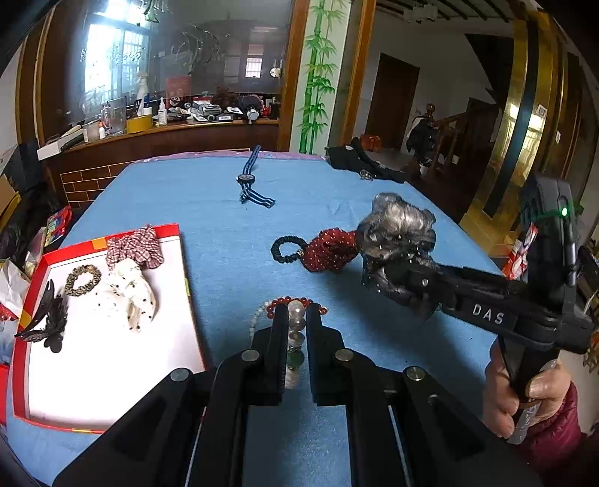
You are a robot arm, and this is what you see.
dist the white bow at (128, 296) to the spot at pixel (285, 287)	18.5 cm
estimated 3D distance, the watch at (249, 179) to the spot at pixel (148, 266)	30.7 cm
point-to-point distance the plaid scrunchie at (134, 247)–the spot at pixel (285, 218)	25.0 cm
the plaid scrunchie at (134, 247) depth value	24.0 cm
